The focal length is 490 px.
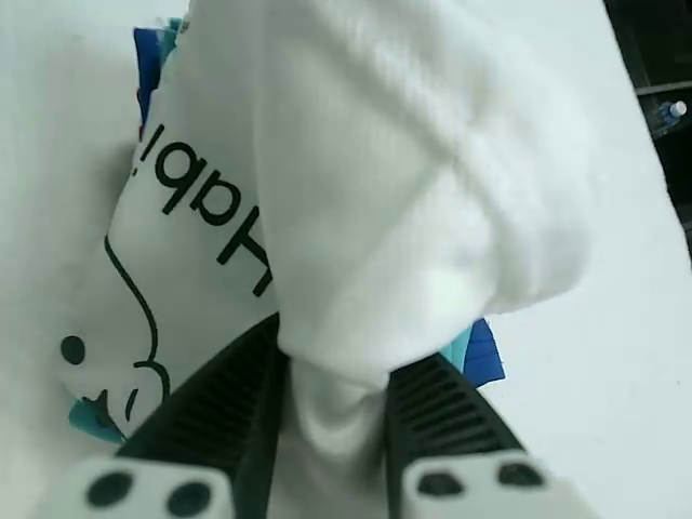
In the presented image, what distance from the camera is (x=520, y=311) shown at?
0.30m

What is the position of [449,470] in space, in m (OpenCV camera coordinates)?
(0.015, 0.033, 0.077)

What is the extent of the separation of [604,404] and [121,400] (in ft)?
0.91

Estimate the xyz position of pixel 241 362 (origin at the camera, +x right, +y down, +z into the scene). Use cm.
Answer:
(-2.6, 2.3, 10.8)

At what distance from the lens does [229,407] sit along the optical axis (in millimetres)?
96

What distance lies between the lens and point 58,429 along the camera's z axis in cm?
21.3

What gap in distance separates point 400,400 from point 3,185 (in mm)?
222

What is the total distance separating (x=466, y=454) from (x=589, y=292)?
0.27 meters

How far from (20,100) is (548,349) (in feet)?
1.04

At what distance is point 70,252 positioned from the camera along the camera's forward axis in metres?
0.23

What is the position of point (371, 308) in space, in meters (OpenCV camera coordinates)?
(0.003, 0.010, 0.096)

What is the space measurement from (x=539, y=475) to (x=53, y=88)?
0.878 ft

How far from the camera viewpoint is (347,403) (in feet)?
0.33

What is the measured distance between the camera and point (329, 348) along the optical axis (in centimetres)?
9.8

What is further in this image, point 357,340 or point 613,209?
point 613,209

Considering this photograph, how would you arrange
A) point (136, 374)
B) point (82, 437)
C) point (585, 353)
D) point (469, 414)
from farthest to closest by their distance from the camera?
point (585, 353)
point (82, 437)
point (136, 374)
point (469, 414)

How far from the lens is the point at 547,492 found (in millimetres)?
73

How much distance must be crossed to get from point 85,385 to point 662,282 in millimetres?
352

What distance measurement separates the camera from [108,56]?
250 mm

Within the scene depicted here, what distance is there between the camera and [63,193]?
9.11 inches

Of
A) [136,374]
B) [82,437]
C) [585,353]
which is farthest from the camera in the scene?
[585,353]

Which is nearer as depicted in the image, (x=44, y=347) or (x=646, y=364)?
(x=44, y=347)

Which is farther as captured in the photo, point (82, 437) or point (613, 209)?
point (613, 209)
